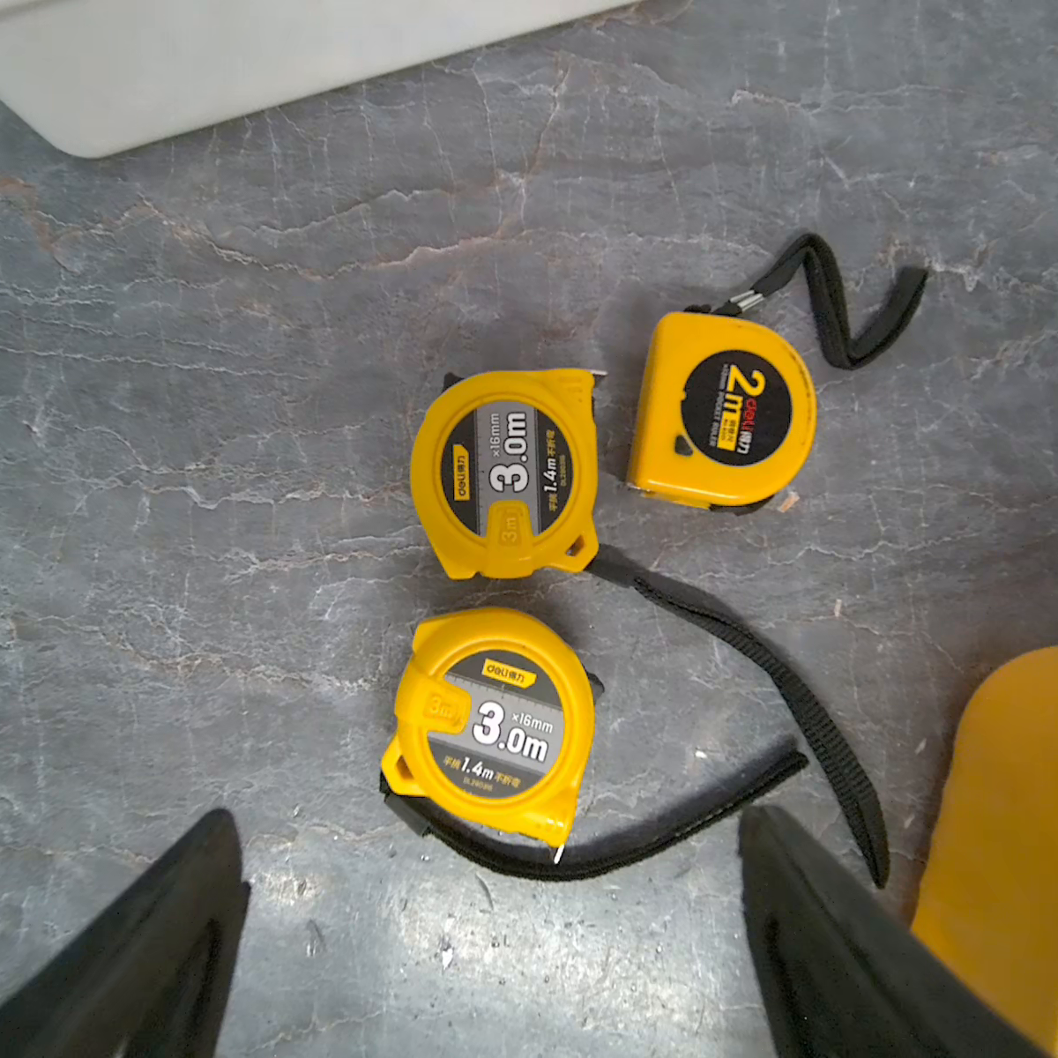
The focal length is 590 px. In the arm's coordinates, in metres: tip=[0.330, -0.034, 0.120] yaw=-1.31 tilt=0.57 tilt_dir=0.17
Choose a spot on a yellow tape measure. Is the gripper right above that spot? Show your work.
Yellow tape measure: pixel (489, 747)
Going straight down, the gripper lands at: (469, 727)
Error right in the picture ≈ 0.006 m
Error up in the picture ≈ -0.006 m
Picture right, in the arm's axes = (cos(yaw), sin(yaw)) = (cos(-1.31), sin(-1.31)) = (0.258, -0.966)
Picture up, in the arm's axes = (-sin(yaw), cos(yaw)) = (0.966, 0.258)
Move = error right × picture right + error up × picture up = 0.006 × (0.258, -0.966) + (-0.006) × (0.966, 0.258) = (-0.004, -0.007) m
Target = tip + move = (0.330, -0.034) + (-0.004, -0.007) = (0.326, -0.041) m
Distance to move = √((-0.004)² + (-0.007)²) = 0.008 m
Lined up (within 0.02 m)? 0.008 < 0.02, so yes
